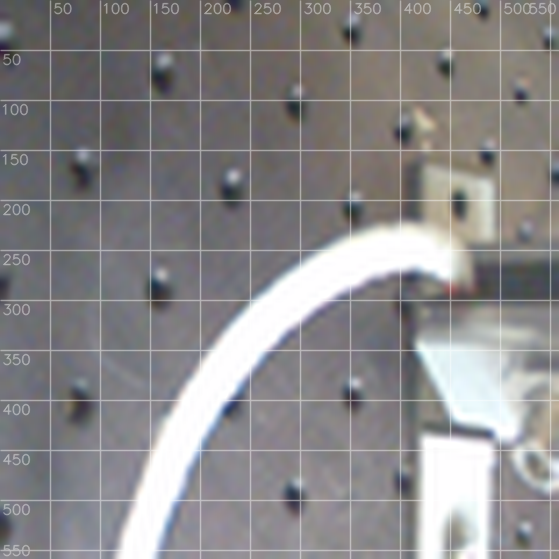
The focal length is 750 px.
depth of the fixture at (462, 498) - 7.9 inches
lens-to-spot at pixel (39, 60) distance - 5.6 inches
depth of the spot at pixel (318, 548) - 6.9 inches
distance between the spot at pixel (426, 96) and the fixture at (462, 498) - 3.3 inches
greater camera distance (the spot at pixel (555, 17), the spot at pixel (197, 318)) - the spot at pixel (555, 17)
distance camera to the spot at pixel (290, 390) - 6.8 inches
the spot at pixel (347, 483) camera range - 7.1 inches
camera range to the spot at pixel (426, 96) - 8.0 inches
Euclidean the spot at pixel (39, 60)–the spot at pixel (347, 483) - 4.0 inches
